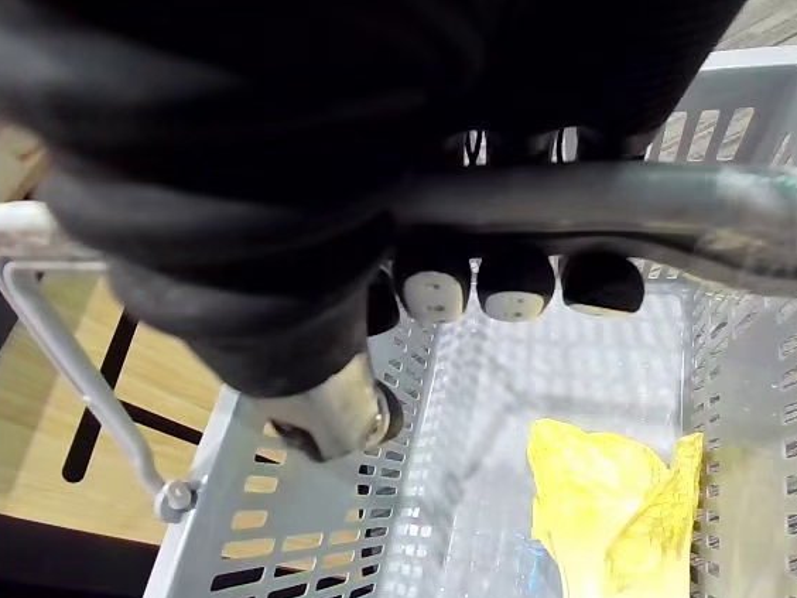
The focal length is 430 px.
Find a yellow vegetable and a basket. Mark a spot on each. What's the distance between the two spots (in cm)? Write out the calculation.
Yellow vegetable: pixel (612, 511), depth ~ 25.3 cm
Basket: pixel (396, 546), depth ~ 32.2 cm
Offset in the image plane ~ 14.6 cm
Depth offset = 32.2 - 25.3 = 6.9 cm
Distance = sqrt(offset in the image plane**2 + depth offset**2) = sqrt(14.6**2 + 6.9**2) = 16.1 cm
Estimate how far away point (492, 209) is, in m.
0.08
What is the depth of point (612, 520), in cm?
25.1
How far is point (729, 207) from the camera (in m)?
0.07
